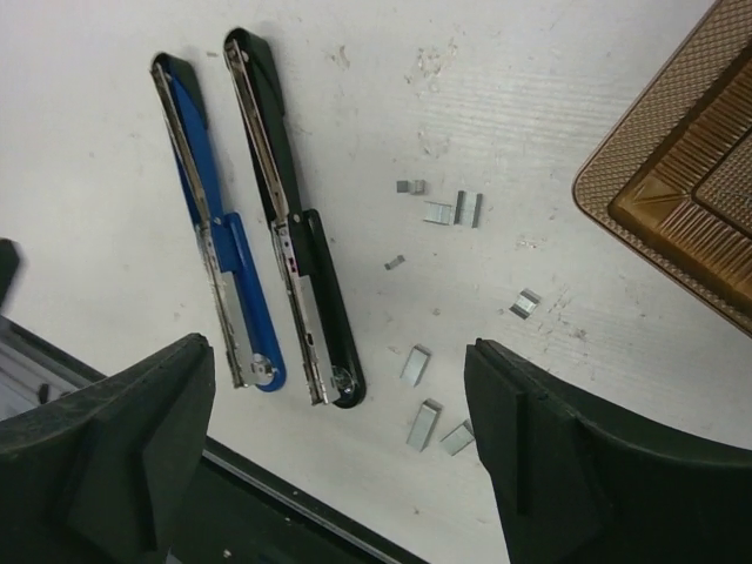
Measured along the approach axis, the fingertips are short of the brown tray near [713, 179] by 0.117 m.
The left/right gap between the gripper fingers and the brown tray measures 0.184 m to the right.
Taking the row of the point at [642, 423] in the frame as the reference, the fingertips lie above it.
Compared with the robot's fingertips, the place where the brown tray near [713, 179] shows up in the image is higher.
